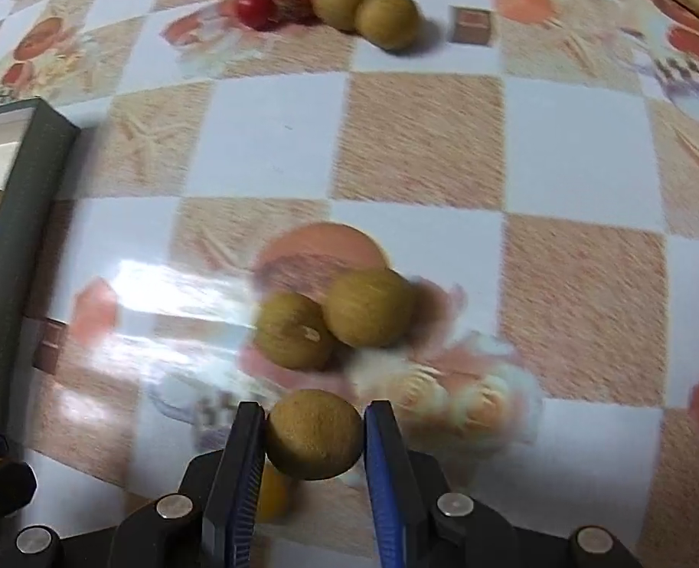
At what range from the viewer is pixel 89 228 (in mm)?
201

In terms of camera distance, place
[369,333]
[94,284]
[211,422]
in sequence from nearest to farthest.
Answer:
[369,333], [211,422], [94,284]

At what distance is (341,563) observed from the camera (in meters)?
0.145

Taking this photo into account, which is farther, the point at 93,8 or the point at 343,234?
the point at 93,8

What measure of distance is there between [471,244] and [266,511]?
0.116m

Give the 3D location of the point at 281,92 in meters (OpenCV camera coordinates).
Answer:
(-0.029, -0.086, 0.198)

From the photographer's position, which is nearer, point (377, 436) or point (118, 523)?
point (377, 436)

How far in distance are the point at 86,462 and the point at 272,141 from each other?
16.2 centimetres

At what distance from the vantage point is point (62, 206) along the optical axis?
0.210 metres

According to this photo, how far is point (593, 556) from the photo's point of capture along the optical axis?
0.207ft

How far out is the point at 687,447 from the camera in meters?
0.130

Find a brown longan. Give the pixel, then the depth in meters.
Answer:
(314, 435), 0.110 meters

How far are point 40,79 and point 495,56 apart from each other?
28.1cm

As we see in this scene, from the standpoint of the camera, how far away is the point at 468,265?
0.534 feet

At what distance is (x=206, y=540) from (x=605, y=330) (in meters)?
0.141

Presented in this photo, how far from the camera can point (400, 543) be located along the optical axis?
7.3 cm

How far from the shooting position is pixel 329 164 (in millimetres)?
183

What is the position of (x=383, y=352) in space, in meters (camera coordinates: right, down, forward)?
(0.012, 0.024, 0.161)
